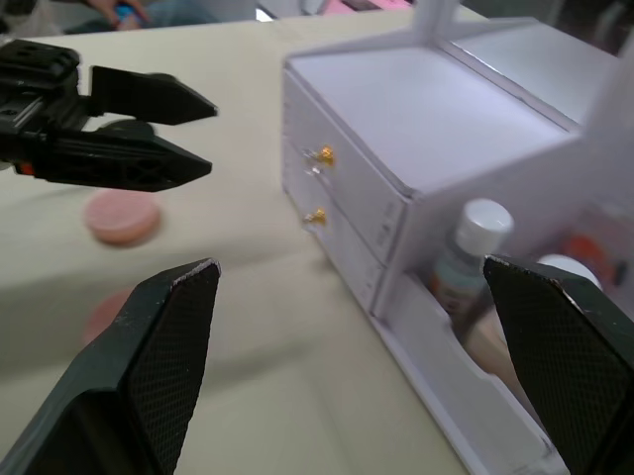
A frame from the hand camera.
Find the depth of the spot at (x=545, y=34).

Approximately 325mm.

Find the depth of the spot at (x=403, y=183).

Approximately 193mm.

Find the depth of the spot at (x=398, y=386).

Approximately 253mm.

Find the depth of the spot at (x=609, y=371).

Approximately 61mm.

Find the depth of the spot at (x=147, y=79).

Approximately 233mm.

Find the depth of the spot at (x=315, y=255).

Approximately 316mm.

